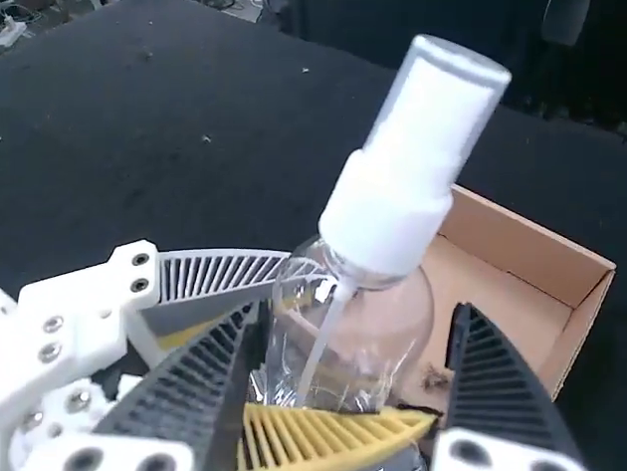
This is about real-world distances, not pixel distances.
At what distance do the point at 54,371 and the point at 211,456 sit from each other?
5.0cm

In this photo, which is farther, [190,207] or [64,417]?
[190,207]

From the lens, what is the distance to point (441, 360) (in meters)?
0.287

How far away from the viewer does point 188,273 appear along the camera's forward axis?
14.0 cm

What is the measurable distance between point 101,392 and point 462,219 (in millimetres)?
270

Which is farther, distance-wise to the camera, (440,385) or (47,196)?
(47,196)

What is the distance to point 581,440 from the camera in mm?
257

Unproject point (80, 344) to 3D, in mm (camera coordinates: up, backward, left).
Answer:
(-26, -108, 56)

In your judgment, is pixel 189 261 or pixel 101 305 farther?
pixel 189 261

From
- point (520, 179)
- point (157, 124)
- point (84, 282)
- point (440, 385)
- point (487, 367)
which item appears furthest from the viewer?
point (157, 124)

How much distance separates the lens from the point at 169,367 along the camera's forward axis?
8.7 cm

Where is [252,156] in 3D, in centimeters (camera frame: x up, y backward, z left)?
(6.9, -39.5, 5.4)

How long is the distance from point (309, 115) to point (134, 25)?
0.275 metres

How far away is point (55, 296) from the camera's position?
0.120 metres

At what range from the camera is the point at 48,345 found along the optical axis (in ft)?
0.345

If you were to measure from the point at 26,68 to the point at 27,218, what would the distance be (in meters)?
0.232

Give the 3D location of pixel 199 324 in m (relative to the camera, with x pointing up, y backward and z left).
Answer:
(-0.027, -0.138, 0.035)

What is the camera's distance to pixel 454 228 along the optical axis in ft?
1.080

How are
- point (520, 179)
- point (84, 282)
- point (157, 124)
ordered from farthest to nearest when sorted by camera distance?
point (157, 124), point (520, 179), point (84, 282)

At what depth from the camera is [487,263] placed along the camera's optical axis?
12.64 inches

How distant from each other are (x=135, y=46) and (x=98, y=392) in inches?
19.66

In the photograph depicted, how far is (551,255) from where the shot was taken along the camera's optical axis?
0.290m

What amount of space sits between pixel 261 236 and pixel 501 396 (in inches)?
10.61
